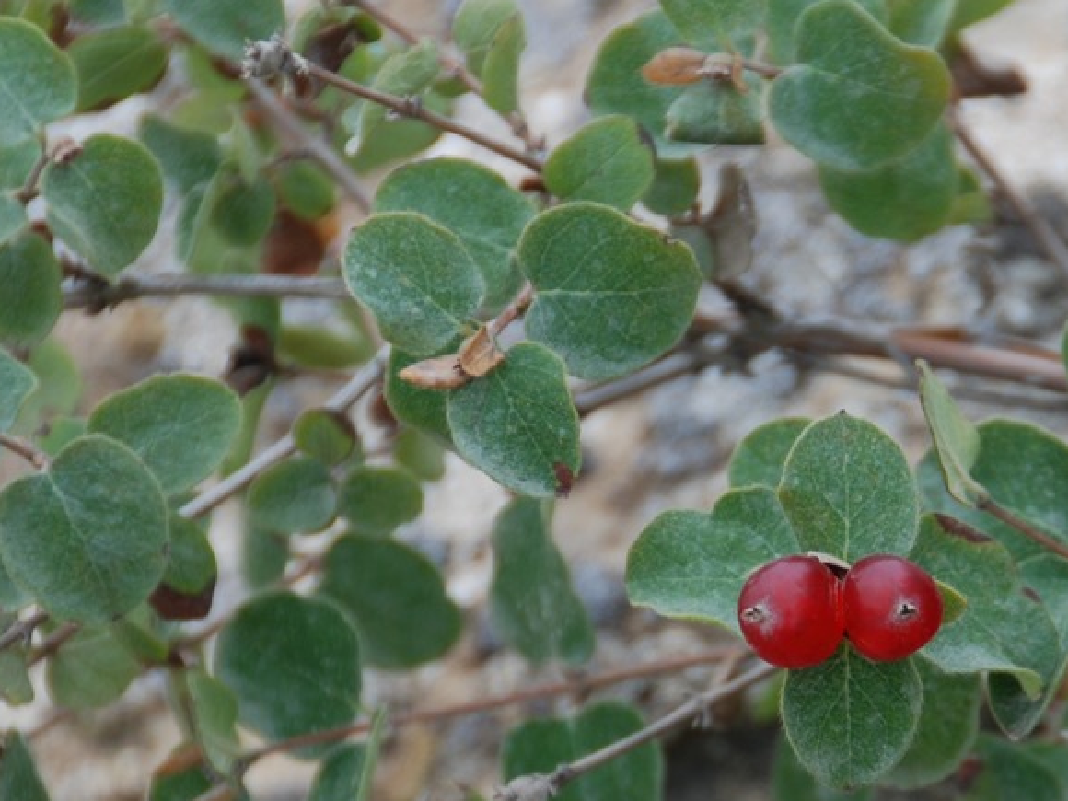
The pair of red berries @ (x=836, y=608) and the point at (x=770, y=113): which one is nearer to the camera? Answer: the pair of red berries @ (x=836, y=608)
Estimate the distance between the camera and the point at (x=811, y=492). Give it in inches. No need to be exact. Answer: 7 inches
Guess how far the point at (x=1044, y=190) is from the lens. Give it in inches. No need to be exact. Answer: 10 inches
Quick one: depth of the point at (x=1048, y=487) (inches)? No need to be exact. Answer: 8 inches
